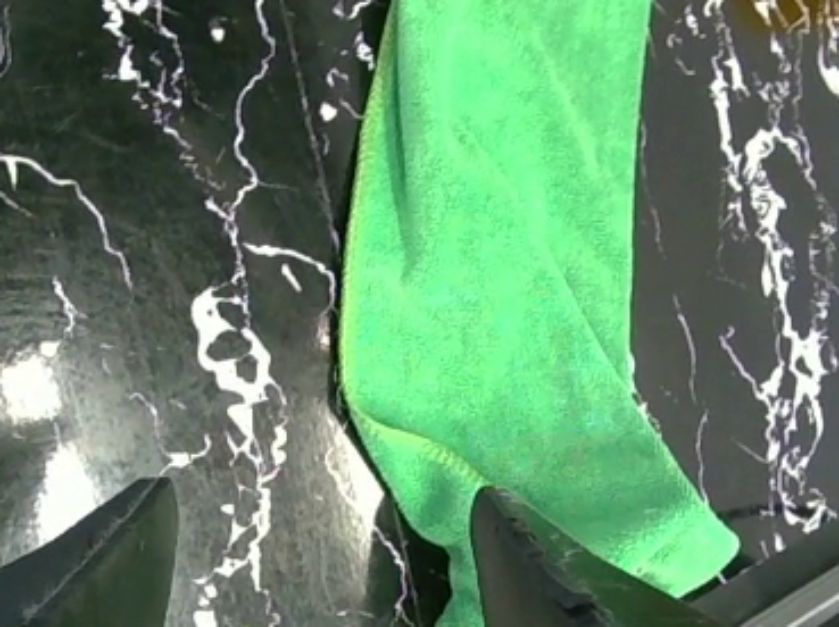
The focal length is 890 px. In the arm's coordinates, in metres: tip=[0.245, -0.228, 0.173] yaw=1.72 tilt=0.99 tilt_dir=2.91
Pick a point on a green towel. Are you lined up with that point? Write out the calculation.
Green towel: pixel (485, 289)
Where the gripper would land if lowered straight down: (86, 464)
Gap right in the picture ≈ 0.155 m
Gap up in the picture ≈ 0.069 m
Picture right, in the arm's axes = (cos(yaw), sin(yaw)) = (cos(1.72), sin(1.72)) = (-0.149, 0.989)
Picture up, in the arm's axes = (-sin(yaw), cos(yaw)) = (-0.989, -0.149)
Move = gap right * picture right + gap up * picture up = 0.155 * (-0.149, 0.989) + 0.069 * (-0.989, -0.149) = (-0.091, 0.143) m
Target = tip + move = (0.245, -0.228) + (-0.091, 0.143) = (0.154, -0.085) m
Distance to move = sqrt((-0.091)^2 + 0.143^2) = 0.169 m
Lined up (within 0.02 m)? 0.169 >= 0.02, so no
